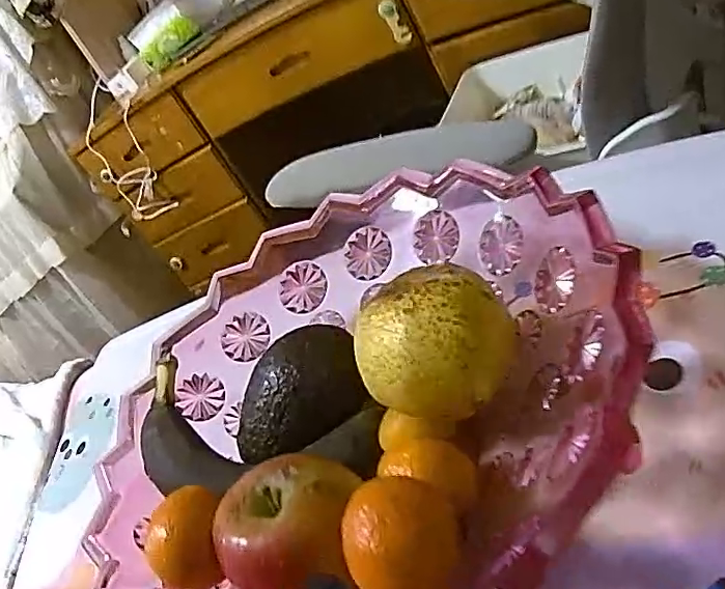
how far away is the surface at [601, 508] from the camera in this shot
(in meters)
0.224
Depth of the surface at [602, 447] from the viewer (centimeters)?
16.5
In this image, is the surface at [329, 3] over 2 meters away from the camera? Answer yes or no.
No
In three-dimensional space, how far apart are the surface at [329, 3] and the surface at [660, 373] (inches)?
40.4
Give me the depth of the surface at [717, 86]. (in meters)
0.563
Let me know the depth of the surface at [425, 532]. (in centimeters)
19.2
